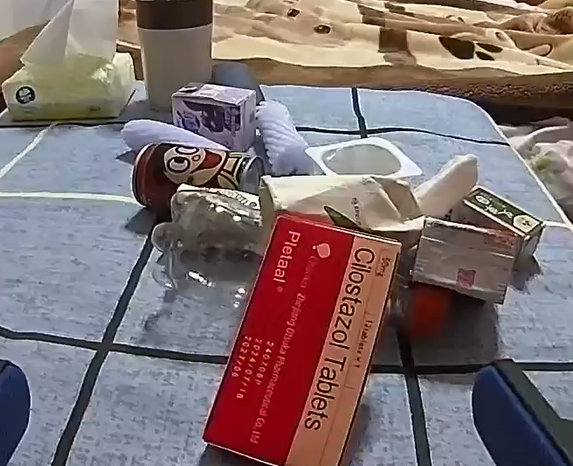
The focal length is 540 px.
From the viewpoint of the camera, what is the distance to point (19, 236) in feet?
1.153

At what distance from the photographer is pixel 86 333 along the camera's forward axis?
0.278m

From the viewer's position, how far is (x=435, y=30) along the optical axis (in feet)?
3.592

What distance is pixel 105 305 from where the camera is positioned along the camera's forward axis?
0.979 ft

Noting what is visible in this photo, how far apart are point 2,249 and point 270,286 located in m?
0.214

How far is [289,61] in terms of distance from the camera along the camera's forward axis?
34.81 inches

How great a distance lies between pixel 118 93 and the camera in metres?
0.540

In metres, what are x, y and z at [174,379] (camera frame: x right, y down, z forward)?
(-0.054, 0.072, 0.254)

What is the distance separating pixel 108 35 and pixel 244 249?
35.8 cm

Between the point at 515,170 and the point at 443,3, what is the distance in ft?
4.381

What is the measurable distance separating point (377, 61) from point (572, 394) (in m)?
0.770

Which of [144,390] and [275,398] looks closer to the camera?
[275,398]

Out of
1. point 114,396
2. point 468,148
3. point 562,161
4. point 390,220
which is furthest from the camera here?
point 562,161

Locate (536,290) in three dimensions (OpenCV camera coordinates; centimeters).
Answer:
(16.3, 3.9, 32.2)

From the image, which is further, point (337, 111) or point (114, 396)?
point (337, 111)

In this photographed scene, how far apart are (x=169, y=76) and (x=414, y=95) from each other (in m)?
0.288

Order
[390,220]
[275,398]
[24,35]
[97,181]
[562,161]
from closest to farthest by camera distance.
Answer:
[275,398]
[390,220]
[97,181]
[562,161]
[24,35]

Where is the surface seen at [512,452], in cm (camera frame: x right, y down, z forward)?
(4.3, 4.2, 9.0)

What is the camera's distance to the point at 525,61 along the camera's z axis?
0.989 m

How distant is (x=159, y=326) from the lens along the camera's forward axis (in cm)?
28.6

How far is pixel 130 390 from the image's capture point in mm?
245

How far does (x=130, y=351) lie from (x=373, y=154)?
20.2cm

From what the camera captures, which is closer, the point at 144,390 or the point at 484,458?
the point at 484,458
